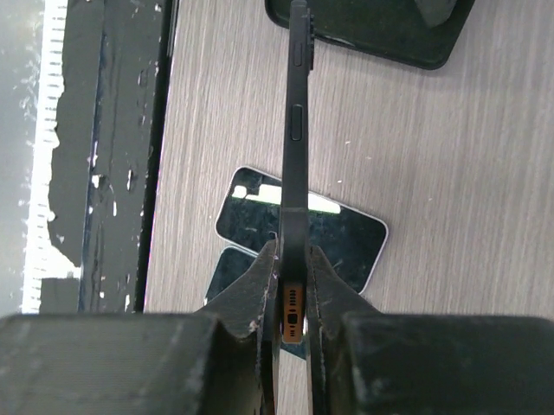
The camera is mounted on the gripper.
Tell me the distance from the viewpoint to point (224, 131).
35.1cm.
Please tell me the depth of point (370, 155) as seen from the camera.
32.1cm.
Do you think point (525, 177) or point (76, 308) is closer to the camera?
Point (525, 177).
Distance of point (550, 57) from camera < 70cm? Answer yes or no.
Yes.
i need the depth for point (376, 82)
31.7cm.
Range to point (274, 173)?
34.3cm.
